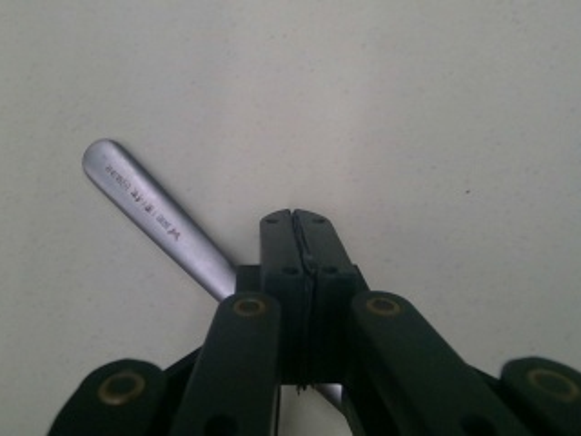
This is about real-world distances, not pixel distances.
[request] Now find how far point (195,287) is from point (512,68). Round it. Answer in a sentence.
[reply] The distance from point (512,68) to point (195,287) is 11 centimeters.
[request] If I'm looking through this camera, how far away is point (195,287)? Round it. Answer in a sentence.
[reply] Point (195,287) sits 11 centimeters from the camera.
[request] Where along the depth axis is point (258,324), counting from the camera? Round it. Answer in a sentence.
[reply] From the lens, point (258,324) is about 6 centimeters away.
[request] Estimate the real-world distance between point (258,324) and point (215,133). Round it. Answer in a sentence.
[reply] As the crow flies, point (258,324) to point (215,133) is 7 centimeters.
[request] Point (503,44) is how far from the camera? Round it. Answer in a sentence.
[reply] The z-distance from the camera to point (503,44) is 12 centimeters.
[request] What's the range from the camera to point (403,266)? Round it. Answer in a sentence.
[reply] Looking through the camera, point (403,266) is about 11 centimeters away.
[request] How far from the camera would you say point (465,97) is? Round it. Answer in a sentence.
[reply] Point (465,97) has a depth from the camera of 12 centimeters.
